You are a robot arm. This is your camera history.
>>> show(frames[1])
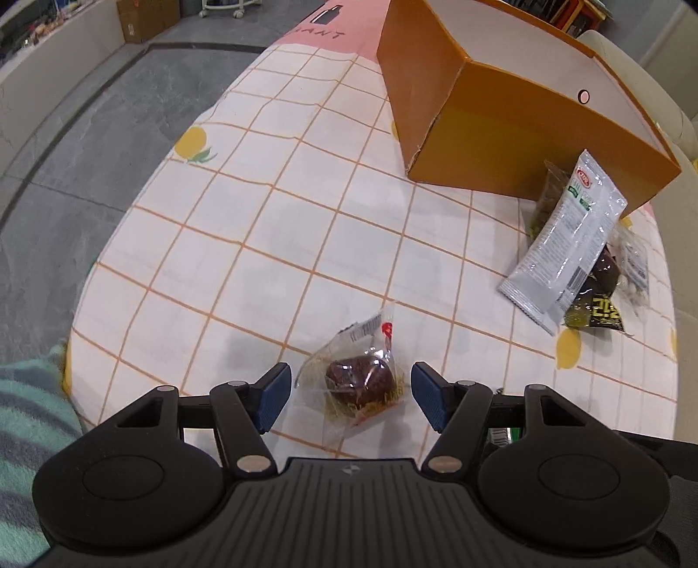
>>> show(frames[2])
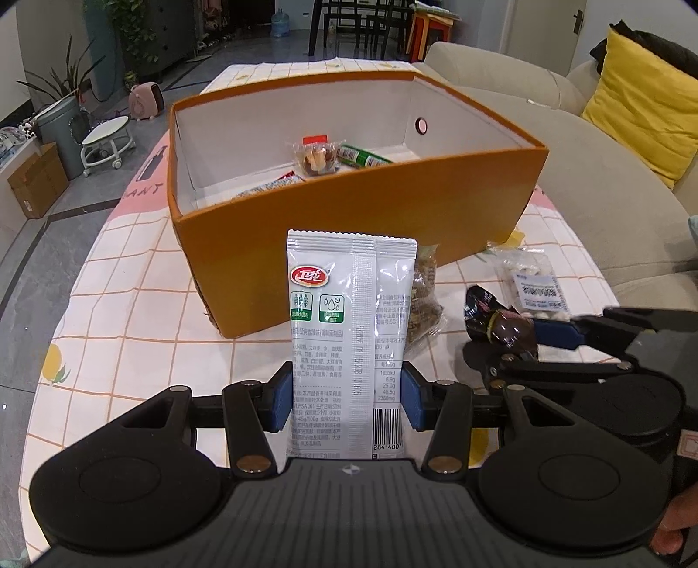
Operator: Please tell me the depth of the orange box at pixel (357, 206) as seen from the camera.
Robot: 18.3 cm from the camera.
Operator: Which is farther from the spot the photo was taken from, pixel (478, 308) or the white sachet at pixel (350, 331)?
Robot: Pixel (478, 308) is the more distant one.
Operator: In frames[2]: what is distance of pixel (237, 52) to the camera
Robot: 272.9 cm, roughly.
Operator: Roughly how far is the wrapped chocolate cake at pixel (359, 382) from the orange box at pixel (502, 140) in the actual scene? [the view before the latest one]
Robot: Around 18.3 cm, point to point.
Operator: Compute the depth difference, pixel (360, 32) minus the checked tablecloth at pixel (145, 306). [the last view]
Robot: 276.7 cm more distance.
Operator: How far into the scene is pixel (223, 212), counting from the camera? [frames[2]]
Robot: Around 14.5 cm.
